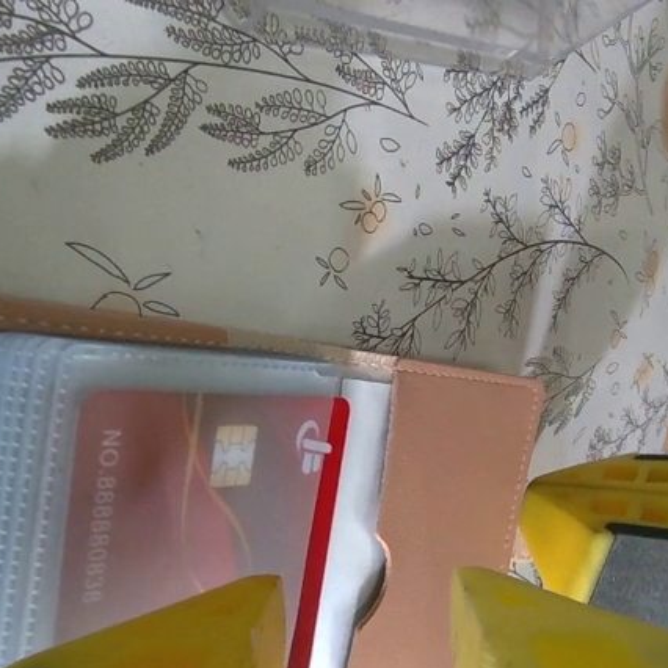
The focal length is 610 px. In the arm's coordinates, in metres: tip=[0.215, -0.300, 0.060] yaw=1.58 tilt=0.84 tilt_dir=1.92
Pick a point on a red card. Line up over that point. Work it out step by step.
Red card: pixel (210, 486)
Where the gripper would land: (247, 537)
Error right in the image ≈ -0.007 m
Error up in the image ≈ 0.012 m
Image right, in the arm's axes = (cos(yaw), sin(yaw)) = (cos(1.58), sin(1.58)) = (-0.009, 1.000)
Image up, in the arm's axes = (-sin(yaw), cos(yaw)) = (-1.000, -0.009)
Move = error right × image right + error up × image up = -0.007 × (-0.009, 1.000) + 0.012 × (-1.000, -0.009) = (-0.012, -0.007) m
New position = tip + move = (0.215, -0.300) + (-0.012, -0.007) = (0.203, -0.307) m
Distance to move = √((-0.012)² + (-0.007)²) = 0.014 m
Lined up before moving (within 0.02 m)? 0.014 < 0.02, so yes
